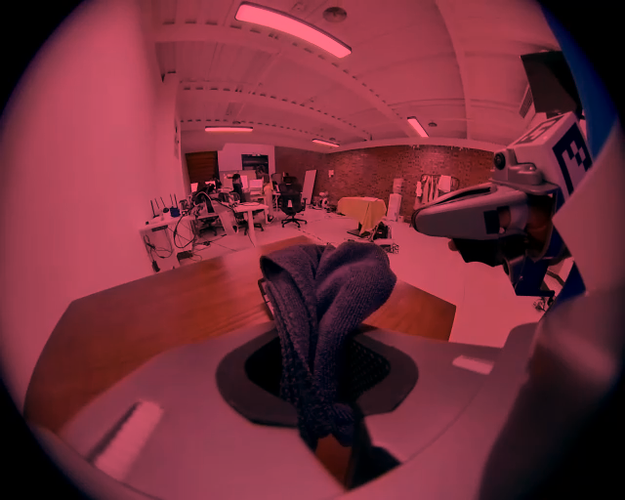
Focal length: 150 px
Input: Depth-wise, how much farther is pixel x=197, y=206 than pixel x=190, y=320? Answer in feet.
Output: 2.4 feet.
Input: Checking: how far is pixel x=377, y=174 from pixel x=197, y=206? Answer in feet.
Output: Roughly 17.1 feet.
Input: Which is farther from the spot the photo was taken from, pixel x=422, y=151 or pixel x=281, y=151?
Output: Pixel x=281, y=151 is more distant.
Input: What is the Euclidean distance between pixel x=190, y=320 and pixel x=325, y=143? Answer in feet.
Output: It comes to 19.5 feet.
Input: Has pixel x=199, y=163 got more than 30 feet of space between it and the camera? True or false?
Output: false
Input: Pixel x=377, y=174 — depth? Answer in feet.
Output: Around 14.6 feet.
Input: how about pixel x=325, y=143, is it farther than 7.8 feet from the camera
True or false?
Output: true
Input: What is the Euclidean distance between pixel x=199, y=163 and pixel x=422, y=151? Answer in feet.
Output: I'd say 23.2 feet.
